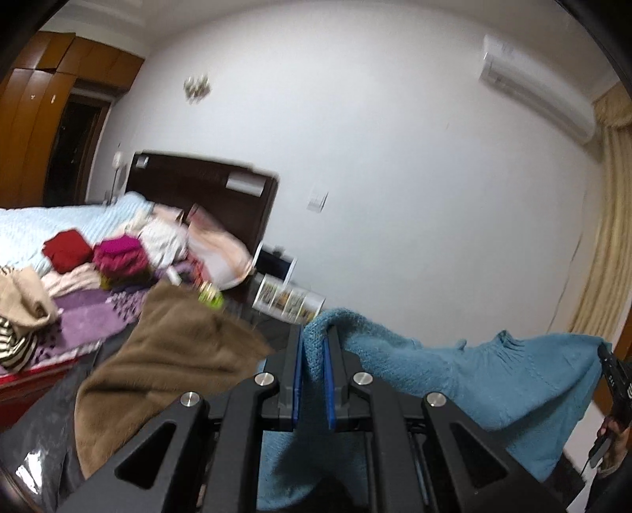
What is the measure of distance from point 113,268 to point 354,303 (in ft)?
3.808

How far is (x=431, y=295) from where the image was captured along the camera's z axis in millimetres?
1114

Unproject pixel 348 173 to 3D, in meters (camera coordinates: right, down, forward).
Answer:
(0.189, -0.506, 1.179)

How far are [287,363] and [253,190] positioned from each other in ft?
4.503

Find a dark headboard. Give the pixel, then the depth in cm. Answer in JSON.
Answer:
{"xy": [198, 186], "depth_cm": 145.3}

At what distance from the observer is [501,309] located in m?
0.986

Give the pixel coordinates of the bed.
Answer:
[47, 221]

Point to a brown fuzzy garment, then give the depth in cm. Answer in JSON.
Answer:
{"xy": [166, 355], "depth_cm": 27.9}

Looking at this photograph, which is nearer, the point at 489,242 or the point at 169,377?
the point at 169,377

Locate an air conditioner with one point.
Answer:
(537, 87)

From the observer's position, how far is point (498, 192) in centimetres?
92.3

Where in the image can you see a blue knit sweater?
(454, 371)

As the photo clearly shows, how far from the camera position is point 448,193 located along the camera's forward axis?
102.3 centimetres

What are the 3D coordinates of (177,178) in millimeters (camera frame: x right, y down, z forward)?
(-996, -680, 1513)

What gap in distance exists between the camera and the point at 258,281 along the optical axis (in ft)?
3.784

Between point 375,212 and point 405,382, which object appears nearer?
point 405,382

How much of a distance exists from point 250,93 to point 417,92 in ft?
3.526

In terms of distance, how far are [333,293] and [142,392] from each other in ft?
3.629

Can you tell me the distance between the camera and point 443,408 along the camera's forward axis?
62 mm

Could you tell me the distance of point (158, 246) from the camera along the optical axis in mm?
1177

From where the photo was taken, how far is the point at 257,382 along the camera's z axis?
0.078 metres

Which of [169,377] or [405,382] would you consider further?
[169,377]
